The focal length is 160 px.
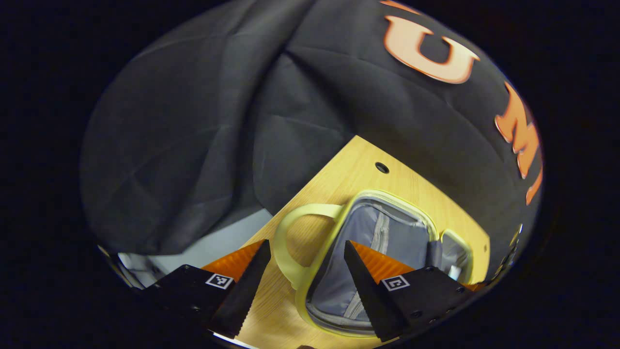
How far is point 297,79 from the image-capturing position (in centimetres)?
49.7

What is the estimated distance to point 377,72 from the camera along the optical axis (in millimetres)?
353

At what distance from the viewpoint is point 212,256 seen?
2.312ft

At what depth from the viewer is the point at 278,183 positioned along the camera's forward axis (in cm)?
81.8

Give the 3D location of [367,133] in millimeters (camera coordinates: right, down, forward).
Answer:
(226, -197, 560)

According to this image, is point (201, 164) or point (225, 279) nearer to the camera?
point (225, 279)

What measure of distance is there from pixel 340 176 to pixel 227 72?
21.25 inches

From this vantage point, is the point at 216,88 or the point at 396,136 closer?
the point at 216,88

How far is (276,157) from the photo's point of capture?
74.2 centimetres

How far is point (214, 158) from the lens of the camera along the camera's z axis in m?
0.55

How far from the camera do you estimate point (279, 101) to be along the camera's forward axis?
581 mm

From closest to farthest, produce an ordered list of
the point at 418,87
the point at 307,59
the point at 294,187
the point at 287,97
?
the point at 418,87
the point at 307,59
the point at 287,97
the point at 294,187

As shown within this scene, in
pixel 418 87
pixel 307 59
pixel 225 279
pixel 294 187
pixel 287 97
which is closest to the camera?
pixel 225 279

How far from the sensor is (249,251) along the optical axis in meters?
0.11

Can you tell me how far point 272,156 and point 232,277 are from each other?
715mm

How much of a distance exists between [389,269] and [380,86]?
54.5 centimetres

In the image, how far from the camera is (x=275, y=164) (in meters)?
0.76

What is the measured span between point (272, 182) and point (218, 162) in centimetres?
33.3

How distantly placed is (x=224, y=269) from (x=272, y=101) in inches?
26.97

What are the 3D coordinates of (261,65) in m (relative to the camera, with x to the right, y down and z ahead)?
(-0.186, -0.484, 0.421)

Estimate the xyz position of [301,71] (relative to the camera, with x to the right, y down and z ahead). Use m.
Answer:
(-0.035, -0.466, 0.464)

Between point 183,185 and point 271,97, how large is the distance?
0.56 m

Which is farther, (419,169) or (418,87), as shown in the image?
(419,169)
